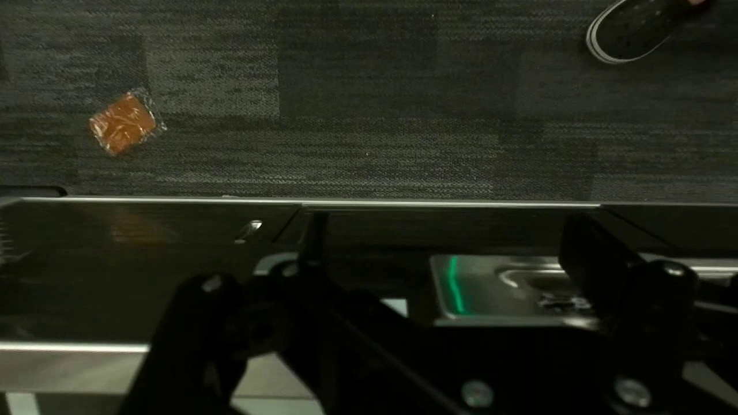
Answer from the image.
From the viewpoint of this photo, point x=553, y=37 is 892 millimeters away.
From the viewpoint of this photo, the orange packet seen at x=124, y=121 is 992 millimeters away.
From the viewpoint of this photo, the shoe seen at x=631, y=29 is 828 millimeters away.
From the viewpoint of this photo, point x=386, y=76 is 932 millimeters away.
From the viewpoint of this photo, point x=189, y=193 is 1020 millimeters away.
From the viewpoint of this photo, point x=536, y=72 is 910 millimeters away.
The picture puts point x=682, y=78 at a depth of 894 millimeters.
